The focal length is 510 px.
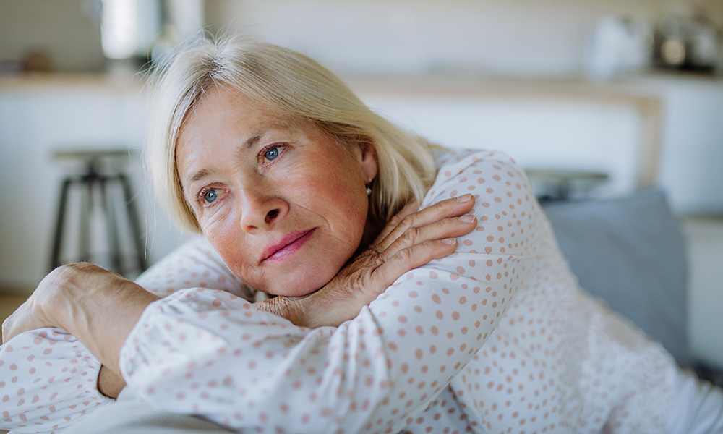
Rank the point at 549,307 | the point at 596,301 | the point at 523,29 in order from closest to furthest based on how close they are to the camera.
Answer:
the point at 549,307, the point at 596,301, the point at 523,29

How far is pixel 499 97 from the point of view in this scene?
8.96 ft

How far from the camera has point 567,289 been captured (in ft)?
3.50

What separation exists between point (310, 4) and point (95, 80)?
2.37 metres

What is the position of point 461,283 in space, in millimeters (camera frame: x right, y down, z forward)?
(141, 93, 716)

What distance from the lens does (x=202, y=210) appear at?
3.02 feet

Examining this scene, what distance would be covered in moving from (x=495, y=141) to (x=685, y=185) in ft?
6.18

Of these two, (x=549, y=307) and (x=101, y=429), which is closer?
(x=101, y=429)

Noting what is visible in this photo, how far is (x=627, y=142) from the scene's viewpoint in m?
2.92

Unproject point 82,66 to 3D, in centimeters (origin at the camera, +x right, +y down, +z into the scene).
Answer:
(-243, -131, 443)

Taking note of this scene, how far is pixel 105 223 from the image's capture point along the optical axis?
3.46 m

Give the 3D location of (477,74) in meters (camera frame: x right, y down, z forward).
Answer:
(1.08, -1.33, 4.75)

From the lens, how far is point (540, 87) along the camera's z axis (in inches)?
110

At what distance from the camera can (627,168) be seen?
295 cm

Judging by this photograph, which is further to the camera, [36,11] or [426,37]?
[426,37]

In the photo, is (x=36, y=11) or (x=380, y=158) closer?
(x=380, y=158)

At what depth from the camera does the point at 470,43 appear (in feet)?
15.8

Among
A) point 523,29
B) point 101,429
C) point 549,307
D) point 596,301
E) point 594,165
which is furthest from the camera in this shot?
point 523,29

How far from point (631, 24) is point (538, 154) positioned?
1.87 m

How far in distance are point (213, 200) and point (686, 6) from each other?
16.7 feet

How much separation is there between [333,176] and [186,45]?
17.7 inches

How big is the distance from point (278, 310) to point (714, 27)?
16.6 feet

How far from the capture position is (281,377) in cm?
56
